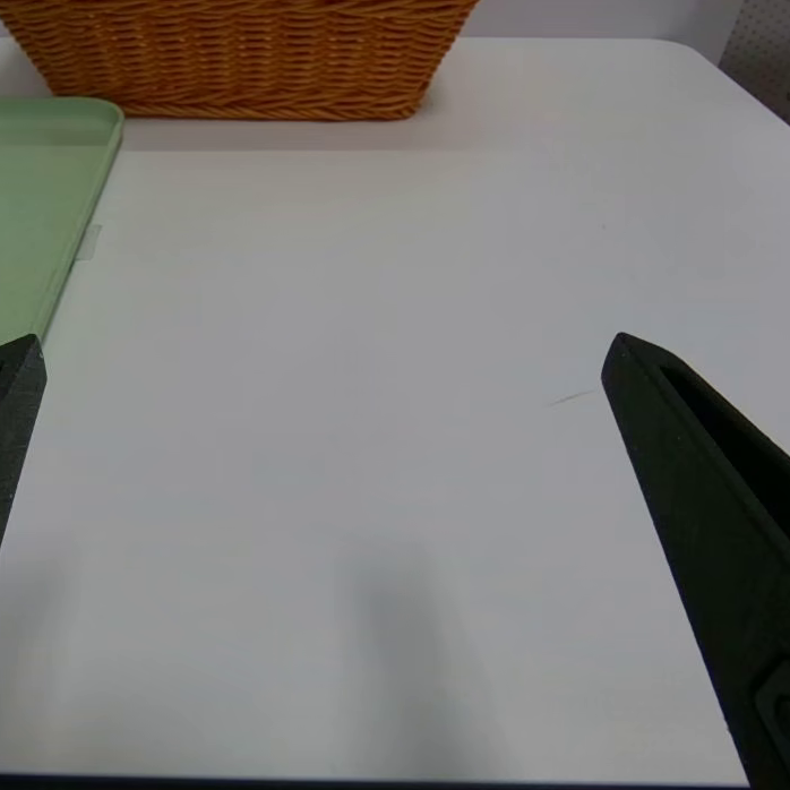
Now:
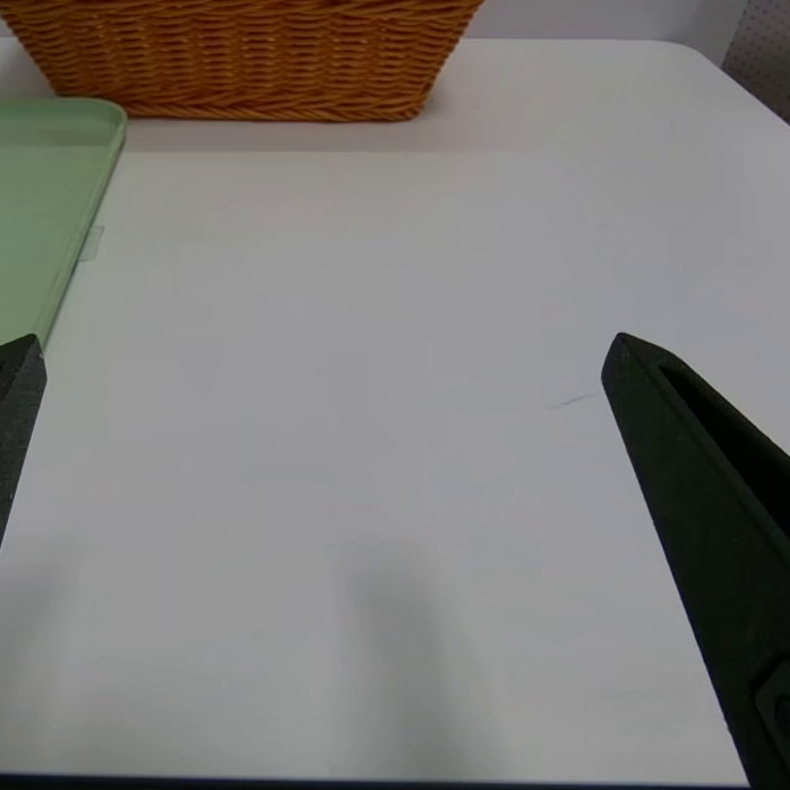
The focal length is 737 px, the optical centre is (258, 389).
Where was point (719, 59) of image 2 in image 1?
[716, 58]
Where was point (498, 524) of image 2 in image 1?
[495, 522]
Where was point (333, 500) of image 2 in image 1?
[330, 498]
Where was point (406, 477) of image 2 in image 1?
[404, 474]
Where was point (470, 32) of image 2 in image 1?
[466, 30]
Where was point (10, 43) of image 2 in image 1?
[7, 43]
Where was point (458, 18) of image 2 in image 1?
[455, 17]
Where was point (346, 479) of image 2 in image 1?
[344, 477]
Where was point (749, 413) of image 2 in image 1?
[746, 410]
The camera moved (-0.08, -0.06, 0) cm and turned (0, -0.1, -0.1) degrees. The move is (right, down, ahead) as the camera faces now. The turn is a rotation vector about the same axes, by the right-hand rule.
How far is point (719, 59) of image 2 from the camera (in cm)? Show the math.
In image 1: (716, 58)
Lens distortion: small
With the camera's turn undone = (716, 58) rotated by (0, 0.1, 0.1) degrees = (718, 58)
Parallax in x = 718 - 719 = -1 px, too small to triangulate
Estimated depth ≈ 59.3 cm
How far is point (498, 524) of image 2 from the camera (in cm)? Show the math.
In image 1: (495, 522)
Lens distortion: small
With the camera's turn undone = (495, 522) rotated by (0, 0.1, 0.1) degrees = (496, 522)
Parallax in x = 496 - 498 = -2 px, too small to triangulate
Estimated depth ≈ 22.8 cm
